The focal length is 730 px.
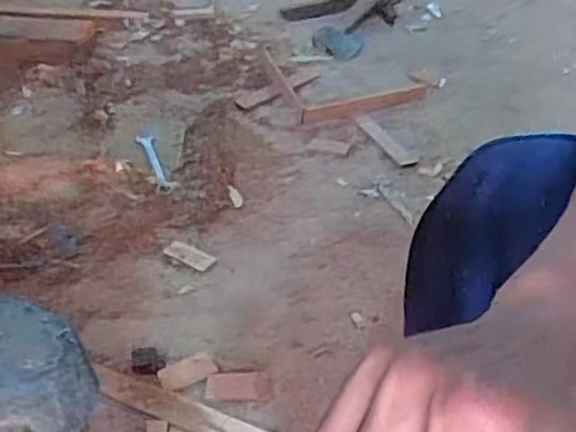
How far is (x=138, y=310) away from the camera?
3.397 ft

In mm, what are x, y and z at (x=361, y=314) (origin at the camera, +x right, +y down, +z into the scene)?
(104, 139, 1033)

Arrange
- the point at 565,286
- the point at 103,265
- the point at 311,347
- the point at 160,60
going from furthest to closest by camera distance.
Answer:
the point at 160,60 → the point at 103,265 → the point at 311,347 → the point at 565,286

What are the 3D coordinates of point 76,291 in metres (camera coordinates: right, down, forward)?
(-0.301, 0.108, 1.057)

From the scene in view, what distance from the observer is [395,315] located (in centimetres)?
103.3

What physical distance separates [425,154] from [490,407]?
123.2 cm

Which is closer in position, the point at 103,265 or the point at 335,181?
the point at 103,265

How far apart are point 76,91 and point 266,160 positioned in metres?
0.415

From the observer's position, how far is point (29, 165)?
1.300 meters

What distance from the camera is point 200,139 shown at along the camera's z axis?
137.9cm

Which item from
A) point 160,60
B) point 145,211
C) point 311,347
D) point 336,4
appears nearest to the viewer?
point 311,347

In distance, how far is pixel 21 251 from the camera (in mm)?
1103

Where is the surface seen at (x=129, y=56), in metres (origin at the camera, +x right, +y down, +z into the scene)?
(-0.344, -0.346, 1.602)

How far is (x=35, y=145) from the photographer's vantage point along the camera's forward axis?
1332 millimetres

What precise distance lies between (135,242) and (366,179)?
422mm

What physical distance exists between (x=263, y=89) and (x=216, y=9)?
1.373ft

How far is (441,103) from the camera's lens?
1.525 m

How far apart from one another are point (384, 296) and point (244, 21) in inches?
39.30

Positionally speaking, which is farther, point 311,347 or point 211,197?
point 211,197

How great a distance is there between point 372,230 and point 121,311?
1.369ft

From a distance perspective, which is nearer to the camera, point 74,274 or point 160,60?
point 74,274

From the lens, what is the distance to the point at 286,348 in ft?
3.236

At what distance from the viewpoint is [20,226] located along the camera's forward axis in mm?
1148
